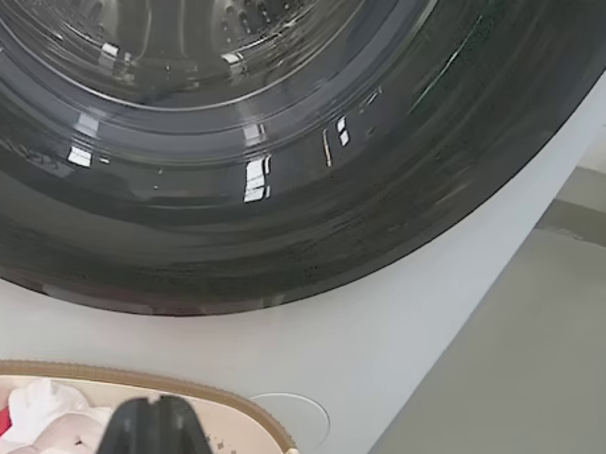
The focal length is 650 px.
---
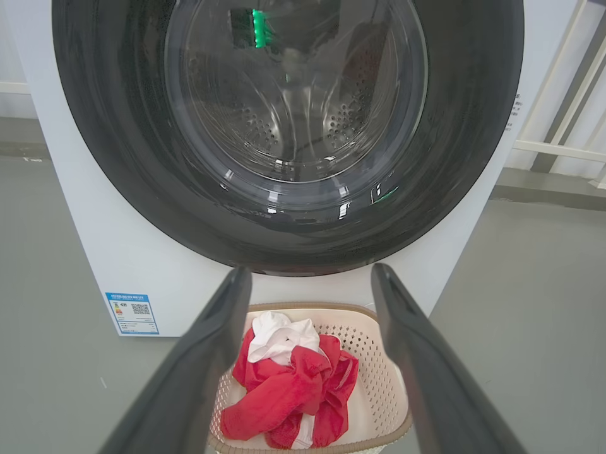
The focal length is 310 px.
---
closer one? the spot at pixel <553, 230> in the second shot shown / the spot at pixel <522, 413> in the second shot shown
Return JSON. {"answer": "spot at pixel <522, 413> in the second shot shown"}
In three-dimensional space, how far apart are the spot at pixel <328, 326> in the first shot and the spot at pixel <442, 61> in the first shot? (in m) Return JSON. {"answer_m": 0.202}
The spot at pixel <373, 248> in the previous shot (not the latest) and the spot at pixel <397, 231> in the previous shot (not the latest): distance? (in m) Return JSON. {"answer_m": 0.019}
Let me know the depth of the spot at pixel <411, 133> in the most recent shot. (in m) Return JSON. {"answer_m": 0.402}
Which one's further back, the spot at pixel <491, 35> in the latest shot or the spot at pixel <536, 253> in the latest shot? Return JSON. {"answer": "spot at pixel <536, 253> in the latest shot"}
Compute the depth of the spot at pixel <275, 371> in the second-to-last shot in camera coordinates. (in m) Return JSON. {"answer_m": 0.534}
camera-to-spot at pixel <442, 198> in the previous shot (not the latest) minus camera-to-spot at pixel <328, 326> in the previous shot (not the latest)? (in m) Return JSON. {"answer_m": -0.070}
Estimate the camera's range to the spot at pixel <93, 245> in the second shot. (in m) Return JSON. {"answer_m": 0.462}
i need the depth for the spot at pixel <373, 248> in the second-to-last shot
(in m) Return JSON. {"answer_m": 0.448}
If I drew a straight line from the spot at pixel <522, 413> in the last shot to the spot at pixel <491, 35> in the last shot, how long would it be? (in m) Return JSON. {"answer_m": 0.668}
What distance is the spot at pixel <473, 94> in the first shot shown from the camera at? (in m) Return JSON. {"answer_m": 0.433}
